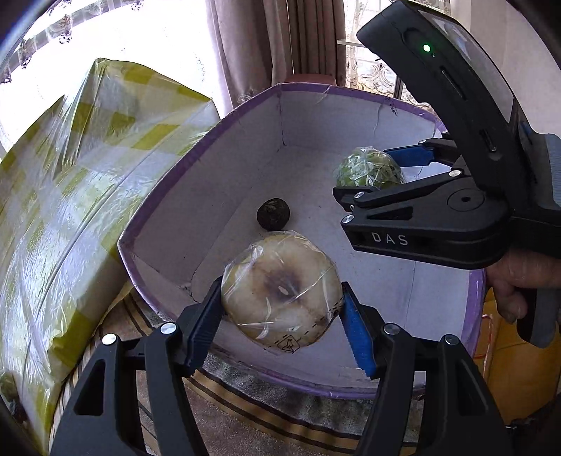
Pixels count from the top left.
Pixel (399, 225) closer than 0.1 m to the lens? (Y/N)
Y
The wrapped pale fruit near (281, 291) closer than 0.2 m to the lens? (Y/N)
Y
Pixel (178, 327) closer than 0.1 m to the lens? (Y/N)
Y
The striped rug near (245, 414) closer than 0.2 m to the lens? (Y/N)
Y
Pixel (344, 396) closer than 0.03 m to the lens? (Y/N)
N
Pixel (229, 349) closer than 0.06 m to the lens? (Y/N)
N
